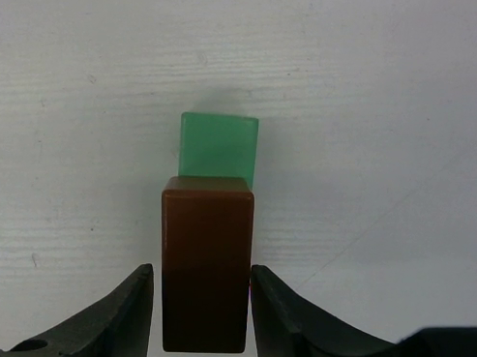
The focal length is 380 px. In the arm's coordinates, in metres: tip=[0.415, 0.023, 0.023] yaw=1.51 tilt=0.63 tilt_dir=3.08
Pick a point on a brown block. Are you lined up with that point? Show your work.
Brown block: at (207, 271)
Spot straight below the gripper: (204, 264)
Gap right in the picture ≈ 0.002 m
Gap up in the picture ≈ 0.005 m
Picture right, in the arm's axes = (cos(yaw), sin(yaw)) = (cos(1.51), sin(1.51)) = (0.061, 0.998)
Picture up, in the arm's axes = (-sin(yaw), cos(yaw)) = (-0.998, 0.061)
Move = gap right × picture right + gap up × picture up = 0.002 × (0.061, 0.998) + 0.005 × (-0.998, 0.061) = (-0.005, 0.002) m
New position = tip + move = (0.415, 0.023) + (-0.005, 0.002) = (0.410, 0.025) m
Length of the move = √((-0.005)² + 0.002²) = 0.005 m
Lined up (within 0.02 m)? 0.005 < 0.02, so yes
